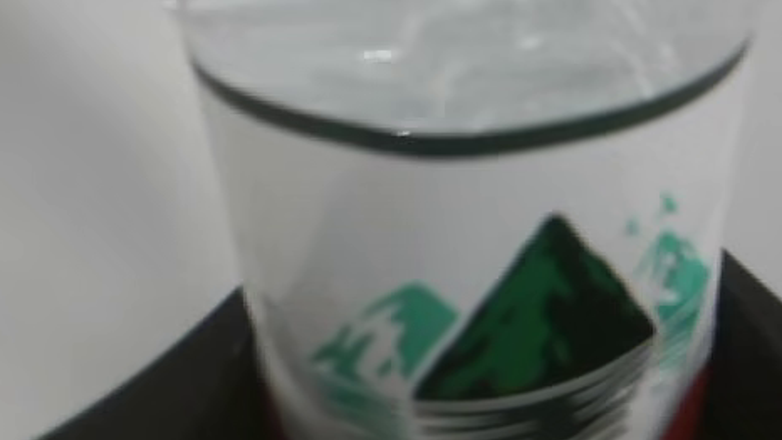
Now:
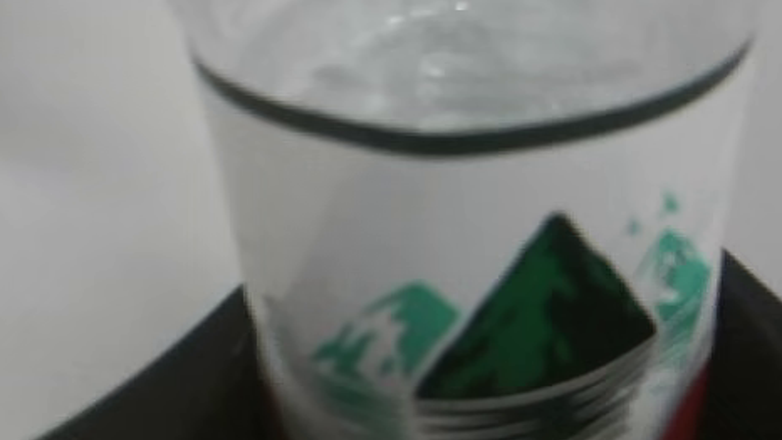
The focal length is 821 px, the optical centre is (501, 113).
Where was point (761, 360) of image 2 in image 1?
on the gripper
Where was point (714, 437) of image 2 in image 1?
on the gripper
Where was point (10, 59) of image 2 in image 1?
[165, 67]
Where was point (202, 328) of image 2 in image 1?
on the gripper
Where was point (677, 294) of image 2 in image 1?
on the gripper
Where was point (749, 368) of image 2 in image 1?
on the gripper
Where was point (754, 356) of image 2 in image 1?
on the gripper
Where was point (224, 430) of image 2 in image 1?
on the gripper
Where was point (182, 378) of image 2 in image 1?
on the gripper
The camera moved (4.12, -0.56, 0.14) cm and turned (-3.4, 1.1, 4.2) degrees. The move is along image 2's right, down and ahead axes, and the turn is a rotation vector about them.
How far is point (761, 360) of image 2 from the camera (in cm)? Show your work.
Match in image 1: it moves with the camera, so can't triangulate
Estimated depth ≈ 8.4 cm
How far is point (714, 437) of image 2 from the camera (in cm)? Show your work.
Match in image 1: it moves with the camera, so can't triangulate
Estimated depth ≈ 9.6 cm
